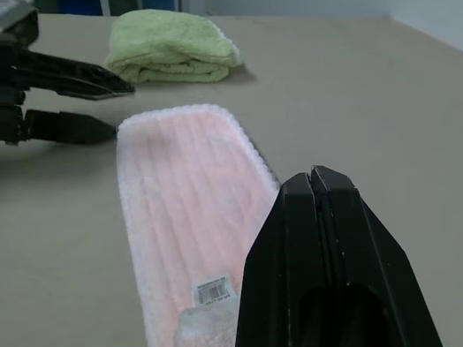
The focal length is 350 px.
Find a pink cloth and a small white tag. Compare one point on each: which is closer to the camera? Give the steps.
Pink cloth: at (199, 188), depth ≈ 27.5 cm
Small white tag: at (215, 290), depth ≈ 20.5 cm
Depths: 20.5 < 27.5
Closer: small white tag
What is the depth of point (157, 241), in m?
0.232
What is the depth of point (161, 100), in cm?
40.4
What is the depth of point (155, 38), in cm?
41.3
